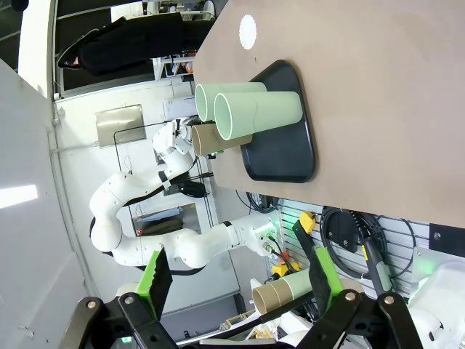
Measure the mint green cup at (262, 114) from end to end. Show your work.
Real span ≈ 17.2 cm
Endpoints: (215, 117), (302, 113)
Apparent span = √((302 - 215)² + (117 - 113)²) = 87 px
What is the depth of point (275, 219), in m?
1.001
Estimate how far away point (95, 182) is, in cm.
386.8
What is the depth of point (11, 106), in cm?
213.9
